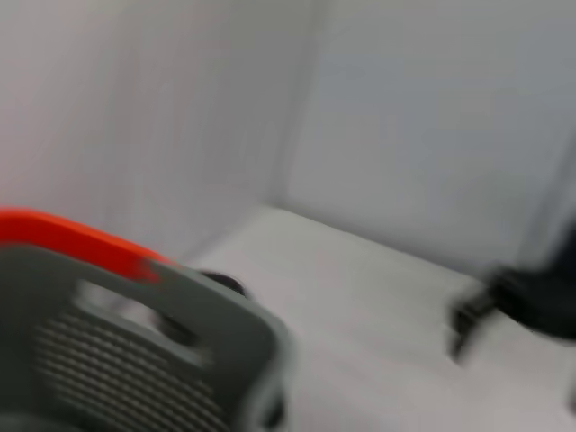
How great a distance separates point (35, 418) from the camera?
446mm

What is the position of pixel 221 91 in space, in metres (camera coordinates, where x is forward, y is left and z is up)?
(0.637, 0.070, 0.149)

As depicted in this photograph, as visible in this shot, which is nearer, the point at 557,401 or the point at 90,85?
the point at 90,85

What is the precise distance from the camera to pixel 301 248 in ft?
2.58

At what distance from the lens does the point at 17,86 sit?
0.39 metres

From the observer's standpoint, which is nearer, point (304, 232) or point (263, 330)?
point (263, 330)

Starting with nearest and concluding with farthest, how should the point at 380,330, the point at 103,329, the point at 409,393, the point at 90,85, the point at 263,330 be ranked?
the point at 263,330, the point at 103,329, the point at 90,85, the point at 409,393, the point at 380,330

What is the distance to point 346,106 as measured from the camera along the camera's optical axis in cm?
81.1

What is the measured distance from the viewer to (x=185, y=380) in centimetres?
37.6

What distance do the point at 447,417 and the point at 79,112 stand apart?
442 mm

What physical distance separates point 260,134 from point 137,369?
446 millimetres

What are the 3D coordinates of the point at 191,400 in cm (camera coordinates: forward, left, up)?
(37.8, 6.2, -12.4)

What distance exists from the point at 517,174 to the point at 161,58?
50.2cm

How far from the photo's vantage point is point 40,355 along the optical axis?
1.376 feet

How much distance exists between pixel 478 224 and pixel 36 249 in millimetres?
613

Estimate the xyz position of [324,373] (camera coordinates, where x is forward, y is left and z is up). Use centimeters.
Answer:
(56.8, -4.4, -15.9)

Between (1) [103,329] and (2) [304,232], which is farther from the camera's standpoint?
(2) [304,232]

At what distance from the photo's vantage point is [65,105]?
434 mm

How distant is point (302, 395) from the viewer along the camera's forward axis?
1.751 ft

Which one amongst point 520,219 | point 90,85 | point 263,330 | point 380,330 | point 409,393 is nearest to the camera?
point 263,330

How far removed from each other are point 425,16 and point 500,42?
0.335ft

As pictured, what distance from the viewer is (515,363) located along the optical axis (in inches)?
25.13

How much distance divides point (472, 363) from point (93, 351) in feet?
1.38
